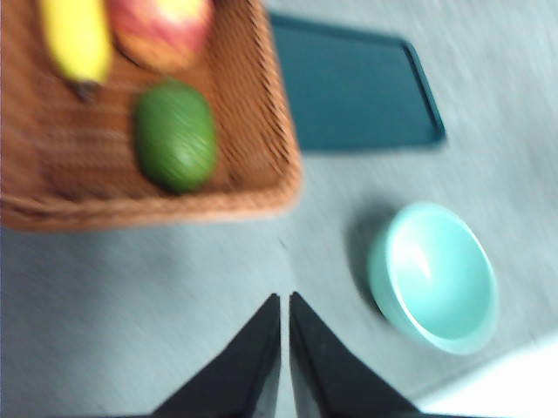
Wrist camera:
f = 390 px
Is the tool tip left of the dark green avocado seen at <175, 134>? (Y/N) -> N
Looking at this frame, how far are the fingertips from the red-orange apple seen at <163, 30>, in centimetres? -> Estimated at 23.2cm.
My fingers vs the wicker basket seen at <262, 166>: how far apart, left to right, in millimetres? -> Maybe 18mm left.
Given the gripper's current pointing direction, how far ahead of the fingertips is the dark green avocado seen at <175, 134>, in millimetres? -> 151mm forward.
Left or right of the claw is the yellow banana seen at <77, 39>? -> Going by the photo, left.
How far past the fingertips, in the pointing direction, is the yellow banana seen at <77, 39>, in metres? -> About 0.173m.
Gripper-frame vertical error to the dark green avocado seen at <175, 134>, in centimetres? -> It's 2.7cm up in the gripper's frame.
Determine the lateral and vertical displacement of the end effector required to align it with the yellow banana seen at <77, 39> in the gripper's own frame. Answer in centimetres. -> You'd move 13.5cm left and 8.4cm up.
